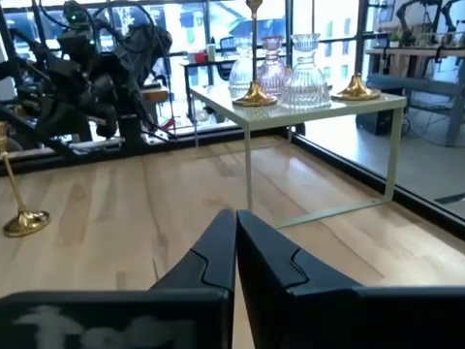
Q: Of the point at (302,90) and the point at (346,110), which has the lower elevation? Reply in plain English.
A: The point at (346,110) is lower.
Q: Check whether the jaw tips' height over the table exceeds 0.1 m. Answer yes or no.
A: Yes.
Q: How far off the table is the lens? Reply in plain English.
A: The camera is at 0.246 m.
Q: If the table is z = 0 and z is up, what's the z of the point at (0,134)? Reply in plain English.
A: It's 0.147 m up.
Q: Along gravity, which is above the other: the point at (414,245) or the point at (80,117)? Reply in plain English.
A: It's the point at (80,117).
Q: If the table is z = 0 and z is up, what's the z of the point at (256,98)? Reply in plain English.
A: Its height is 0.160 m.
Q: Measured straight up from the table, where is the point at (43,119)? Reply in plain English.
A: Its height is 0.138 m.
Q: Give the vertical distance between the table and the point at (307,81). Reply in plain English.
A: Its height is 0.183 m.
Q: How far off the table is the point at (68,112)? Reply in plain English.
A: It's 0.146 m up.
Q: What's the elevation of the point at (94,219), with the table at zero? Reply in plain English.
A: It's 0.000 m up.
